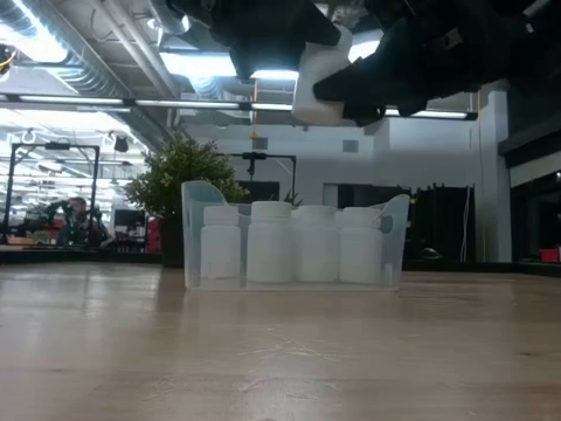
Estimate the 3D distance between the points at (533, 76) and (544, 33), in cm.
4.0
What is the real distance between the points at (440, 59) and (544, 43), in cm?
14.1
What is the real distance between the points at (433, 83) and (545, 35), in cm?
15.1
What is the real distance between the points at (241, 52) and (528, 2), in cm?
25.7
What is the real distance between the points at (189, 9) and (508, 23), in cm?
26.4
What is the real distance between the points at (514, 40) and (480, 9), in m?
0.11
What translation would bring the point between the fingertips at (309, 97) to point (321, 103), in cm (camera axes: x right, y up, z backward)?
1.2, 0.1, -2.0
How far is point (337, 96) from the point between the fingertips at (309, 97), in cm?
2.8
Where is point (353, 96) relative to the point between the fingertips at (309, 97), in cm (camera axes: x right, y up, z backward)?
3.2, -0.5, 2.0
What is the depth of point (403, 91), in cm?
28.3
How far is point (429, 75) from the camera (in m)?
0.27
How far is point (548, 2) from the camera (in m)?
0.33
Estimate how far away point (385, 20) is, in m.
0.34
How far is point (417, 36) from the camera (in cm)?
27.1
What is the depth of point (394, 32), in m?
0.28
